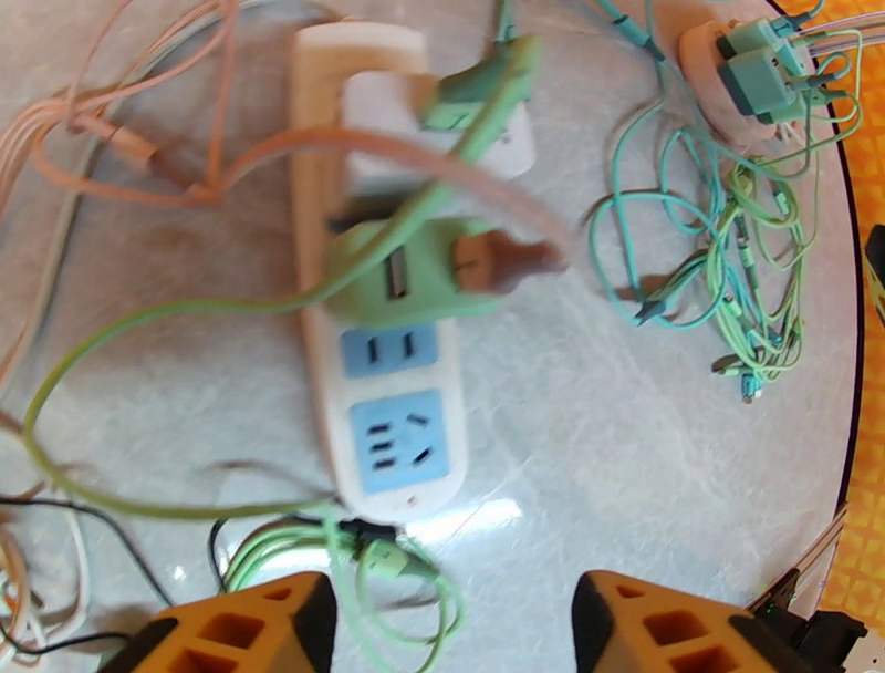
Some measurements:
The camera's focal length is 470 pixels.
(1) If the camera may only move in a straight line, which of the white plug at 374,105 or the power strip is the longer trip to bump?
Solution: the power strip
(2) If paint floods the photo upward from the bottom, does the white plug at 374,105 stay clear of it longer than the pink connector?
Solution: yes
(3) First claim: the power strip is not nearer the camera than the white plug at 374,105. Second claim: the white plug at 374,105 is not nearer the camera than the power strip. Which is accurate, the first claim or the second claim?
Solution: the first claim
